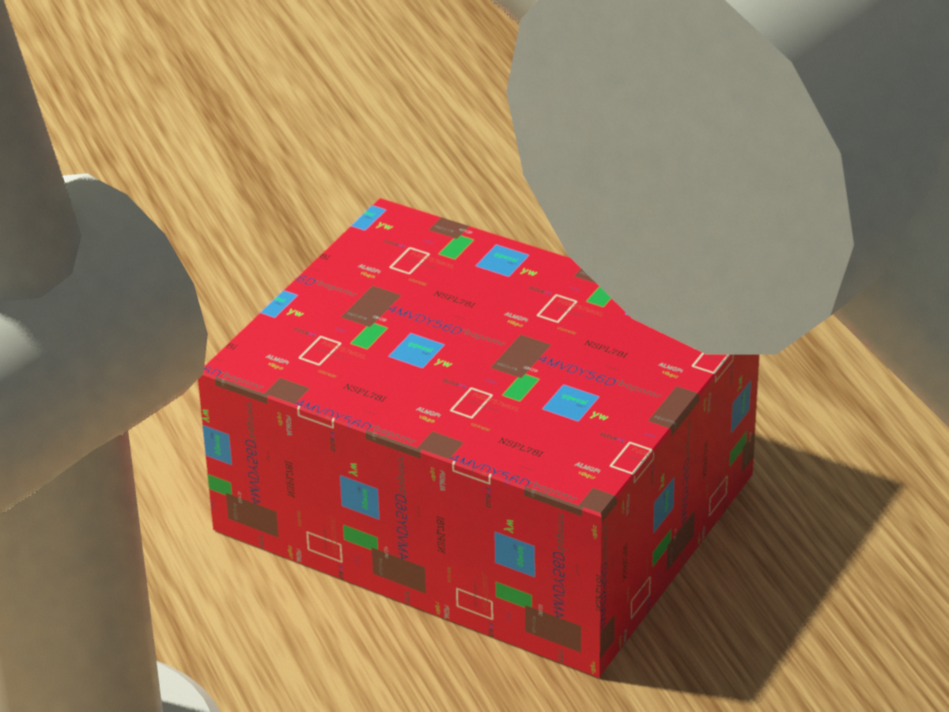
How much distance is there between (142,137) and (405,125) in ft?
0.383

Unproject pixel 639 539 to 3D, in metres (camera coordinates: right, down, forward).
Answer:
(0.056, 0.063, 0.940)

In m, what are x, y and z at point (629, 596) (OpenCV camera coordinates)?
(0.054, 0.083, 0.949)

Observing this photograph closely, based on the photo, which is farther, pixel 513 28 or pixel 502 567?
pixel 513 28

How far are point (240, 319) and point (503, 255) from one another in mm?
145

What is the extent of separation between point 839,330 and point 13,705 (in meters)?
0.410

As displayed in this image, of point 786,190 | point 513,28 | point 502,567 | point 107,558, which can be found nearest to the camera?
point 786,190

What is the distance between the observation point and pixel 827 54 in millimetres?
436

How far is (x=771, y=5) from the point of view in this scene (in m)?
0.437

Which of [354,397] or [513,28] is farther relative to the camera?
[513,28]

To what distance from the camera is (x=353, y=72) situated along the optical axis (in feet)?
4.140

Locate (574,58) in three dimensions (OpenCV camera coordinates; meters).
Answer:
(0.017, -0.050, 0.464)

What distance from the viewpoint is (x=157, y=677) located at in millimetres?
864

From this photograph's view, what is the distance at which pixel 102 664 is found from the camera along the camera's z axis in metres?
0.824

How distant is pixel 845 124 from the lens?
0.435m

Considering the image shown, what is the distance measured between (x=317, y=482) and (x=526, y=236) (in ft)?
0.744

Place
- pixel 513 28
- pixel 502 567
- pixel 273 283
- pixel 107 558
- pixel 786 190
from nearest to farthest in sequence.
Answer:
pixel 786 190 < pixel 107 558 < pixel 502 567 < pixel 273 283 < pixel 513 28

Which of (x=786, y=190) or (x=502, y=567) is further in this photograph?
(x=502, y=567)

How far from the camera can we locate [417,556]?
0.960 metres

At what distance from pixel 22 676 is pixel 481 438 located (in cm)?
19.0

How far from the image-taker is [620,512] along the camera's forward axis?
916 mm

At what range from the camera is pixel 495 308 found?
99.1cm

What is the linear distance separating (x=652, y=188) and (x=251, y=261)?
2.265 ft
